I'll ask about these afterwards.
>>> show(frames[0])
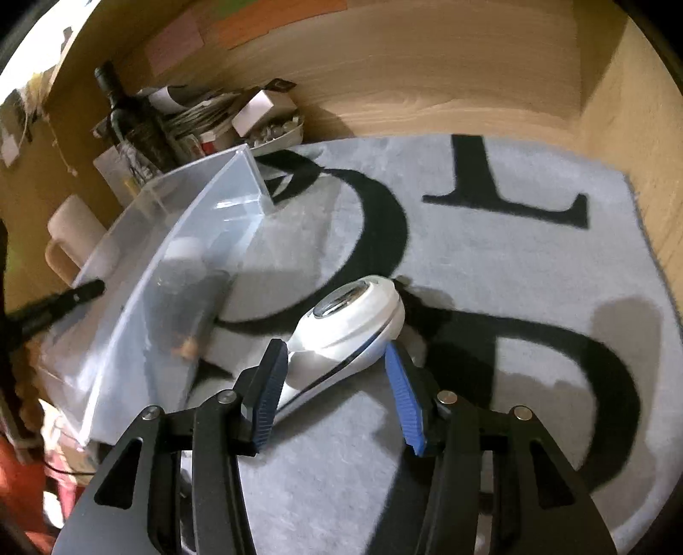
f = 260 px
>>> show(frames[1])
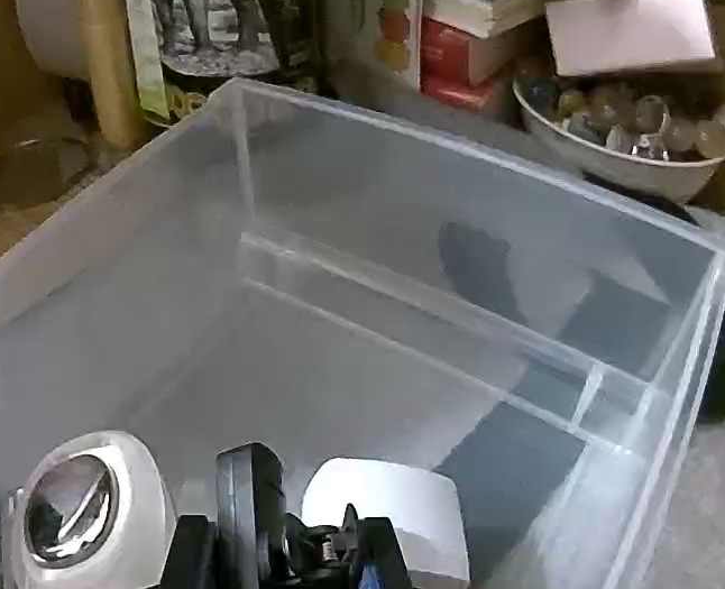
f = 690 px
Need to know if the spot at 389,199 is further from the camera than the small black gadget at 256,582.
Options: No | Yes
Yes
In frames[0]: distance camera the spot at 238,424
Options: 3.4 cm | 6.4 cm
6.4 cm
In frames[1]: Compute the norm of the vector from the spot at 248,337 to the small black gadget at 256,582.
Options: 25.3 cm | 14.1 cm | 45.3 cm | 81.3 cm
14.1 cm
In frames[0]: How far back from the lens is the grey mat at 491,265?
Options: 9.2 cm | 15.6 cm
15.6 cm
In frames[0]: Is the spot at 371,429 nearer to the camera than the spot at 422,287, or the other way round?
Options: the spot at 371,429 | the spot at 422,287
the spot at 371,429
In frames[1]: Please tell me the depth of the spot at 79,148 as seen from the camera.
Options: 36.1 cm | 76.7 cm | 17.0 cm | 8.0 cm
36.1 cm
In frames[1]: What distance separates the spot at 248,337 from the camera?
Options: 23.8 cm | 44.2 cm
23.8 cm
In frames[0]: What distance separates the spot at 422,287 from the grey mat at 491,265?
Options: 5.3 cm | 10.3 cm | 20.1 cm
5.3 cm
